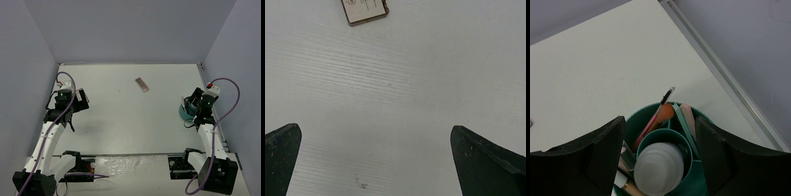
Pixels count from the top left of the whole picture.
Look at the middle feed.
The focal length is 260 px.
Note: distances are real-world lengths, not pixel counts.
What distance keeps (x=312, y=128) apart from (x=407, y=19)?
179 millimetres

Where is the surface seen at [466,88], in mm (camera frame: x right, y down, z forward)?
(92, -13, 337)

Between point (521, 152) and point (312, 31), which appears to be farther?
point (521, 152)

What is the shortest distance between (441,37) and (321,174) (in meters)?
0.226

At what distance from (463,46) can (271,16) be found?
24.0cm

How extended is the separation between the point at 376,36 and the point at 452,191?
0.219 m

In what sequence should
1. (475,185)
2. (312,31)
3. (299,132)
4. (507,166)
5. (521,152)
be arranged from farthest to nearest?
(521,152), (312,31), (299,132), (475,185), (507,166)

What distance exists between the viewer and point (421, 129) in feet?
1.070

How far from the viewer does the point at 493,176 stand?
3.72 inches

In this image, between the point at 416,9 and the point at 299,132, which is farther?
the point at 416,9

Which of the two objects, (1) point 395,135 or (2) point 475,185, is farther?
(1) point 395,135

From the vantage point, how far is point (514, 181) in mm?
79

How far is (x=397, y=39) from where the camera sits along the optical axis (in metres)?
0.322

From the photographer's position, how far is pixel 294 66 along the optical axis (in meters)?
0.301

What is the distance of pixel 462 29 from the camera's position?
0.337 meters

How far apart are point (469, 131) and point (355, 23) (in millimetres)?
225

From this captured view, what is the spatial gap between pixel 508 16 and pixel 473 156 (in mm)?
294

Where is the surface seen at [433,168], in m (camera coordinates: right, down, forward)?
(0.048, 0.090, 0.328)

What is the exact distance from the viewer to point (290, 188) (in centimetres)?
29.8

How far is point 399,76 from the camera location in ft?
1.057

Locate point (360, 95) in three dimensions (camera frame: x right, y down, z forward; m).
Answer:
(-0.043, -0.003, 0.314)

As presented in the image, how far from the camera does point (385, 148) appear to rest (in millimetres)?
318

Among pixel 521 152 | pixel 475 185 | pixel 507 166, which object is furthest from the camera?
pixel 521 152
